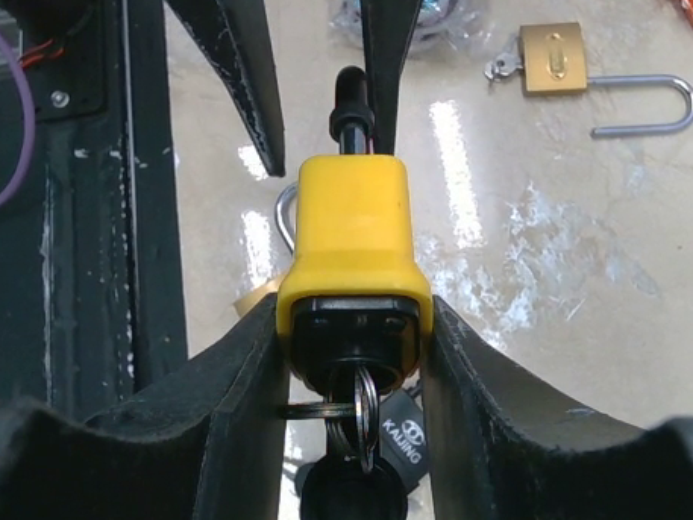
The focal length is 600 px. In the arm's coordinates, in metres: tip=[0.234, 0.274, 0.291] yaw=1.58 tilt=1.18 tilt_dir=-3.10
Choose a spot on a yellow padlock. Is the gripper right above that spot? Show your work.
Yellow padlock: at (349, 241)
Where the gripper would land: (356, 306)
Gap right in the image ~ 0.002 m
Gap up in the image ~ 0.005 m
Image right, in the arm's axes = (cos(yaw), sin(yaw)) = (cos(1.58), sin(1.58)) = (-0.009, 1.000)
Image up, in the arm's axes = (-sin(yaw), cos(yaw)) = (-1.000, -0.009)
Move = gap right * image right + gap up * image up = 0.002 * (-0.009, 1.000) + 0.005 * (-1.000, -0.009) = (-0.005, 0.002) m
Goal = tip + move = (0.234, 0.274) + (-0.005, 0.002) = (0.229, 0.276) m
Distance to move = sqrt((-0.005)**2 + 0.002**2) = 0.005 m
Lined up (within 0.02 m)? 0.005 < 0.02, so yes
